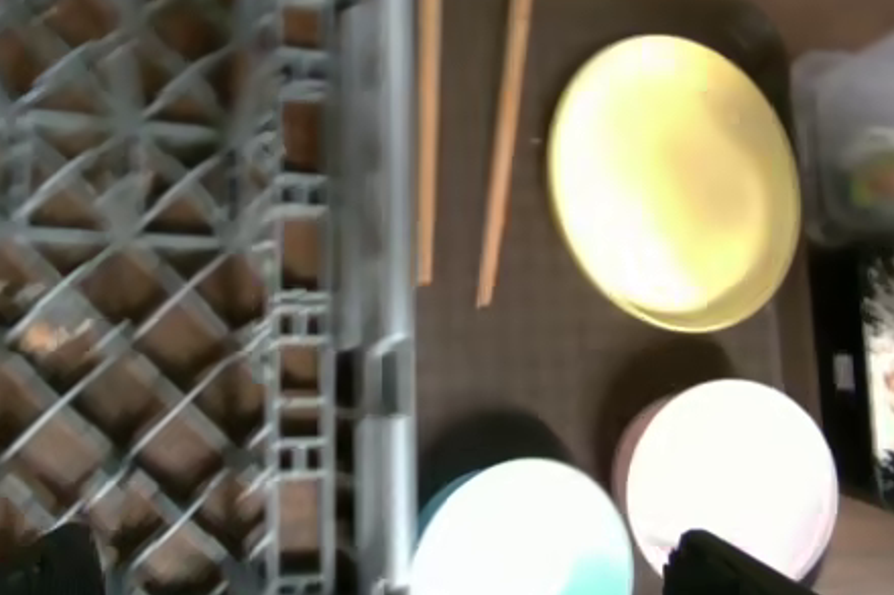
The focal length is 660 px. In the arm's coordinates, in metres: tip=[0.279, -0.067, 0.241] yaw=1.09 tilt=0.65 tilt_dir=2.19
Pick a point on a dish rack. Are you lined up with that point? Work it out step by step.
Dish rack: pixel (37, 267)
Where the gripper would land if it went straight down: (225, 448)
Gap right in the picture ≈ -0.087 m
Gap up in the picture ≈ 0.082 m
Picture right, in the arm's axes = (cos(yaw), sin(yaw)) = (cos(1.09), sin(1.09)) = (0.462, 0.887)
Picture up, in the arm's axes = (-sin(yaw), cos(yaw)) = (-0.887, 0.462)
Move = gap right × picture right + gap up × picture up = -0.087 × (0.462, 0.887) + 0.082 × (-0.887, 0.462) = (-0.113, -0.039) m
Goal = tip + move = (0.279, -0.067) + (-0.113, -0.039) = (0.166, -0.106) m
Distance to move = √((-0.113)² + (-0.039)²) = 0.120 m
Lined up (within 0.02 m)? 0.120 ≥ 0.02, so no
